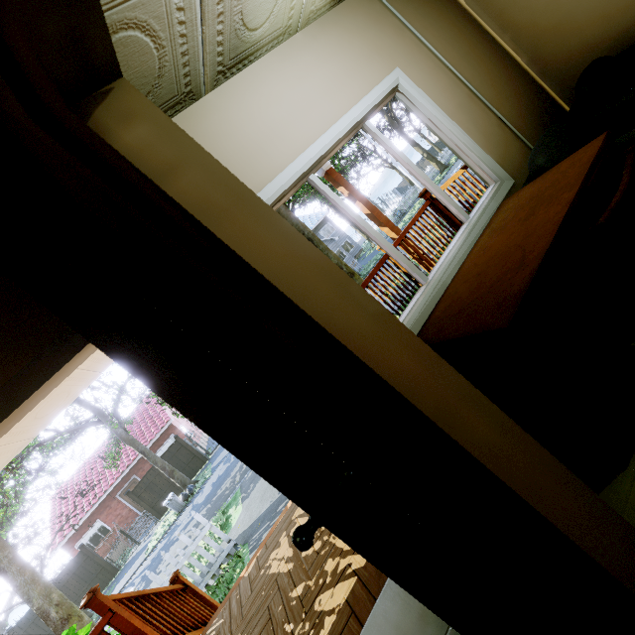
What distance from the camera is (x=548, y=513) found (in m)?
0.82

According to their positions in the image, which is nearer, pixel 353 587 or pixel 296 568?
pixel 353 587

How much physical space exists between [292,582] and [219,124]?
11.5ft

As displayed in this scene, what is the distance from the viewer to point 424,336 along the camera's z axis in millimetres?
1763

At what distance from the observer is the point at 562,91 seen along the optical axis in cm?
323

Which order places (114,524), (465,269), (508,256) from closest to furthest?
(508,256), (465,269), (114,524)

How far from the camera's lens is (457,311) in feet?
5.39

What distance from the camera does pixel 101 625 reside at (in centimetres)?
285

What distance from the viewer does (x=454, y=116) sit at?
2.76 metres

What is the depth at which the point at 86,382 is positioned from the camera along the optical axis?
13.2 ft

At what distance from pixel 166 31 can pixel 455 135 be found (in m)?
2.25

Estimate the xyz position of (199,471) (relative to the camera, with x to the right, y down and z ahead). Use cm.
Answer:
(-739, 970, 1995)

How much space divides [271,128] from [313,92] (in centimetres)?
50

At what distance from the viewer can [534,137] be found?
302 centimetres

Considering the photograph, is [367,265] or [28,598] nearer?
[28,598]

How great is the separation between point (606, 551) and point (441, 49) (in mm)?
3722

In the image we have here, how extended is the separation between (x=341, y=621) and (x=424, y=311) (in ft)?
6.56

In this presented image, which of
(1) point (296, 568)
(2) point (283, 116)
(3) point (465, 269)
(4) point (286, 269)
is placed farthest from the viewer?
(1) point (296, 568)

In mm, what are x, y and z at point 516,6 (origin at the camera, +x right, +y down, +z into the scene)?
(1867, -2920, 2980)

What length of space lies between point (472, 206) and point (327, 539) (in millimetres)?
4675

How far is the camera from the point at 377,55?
8.70 feet

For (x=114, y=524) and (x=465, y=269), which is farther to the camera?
(x=114, y=524)

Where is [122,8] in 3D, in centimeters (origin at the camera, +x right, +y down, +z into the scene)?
(-81, -129, 132)
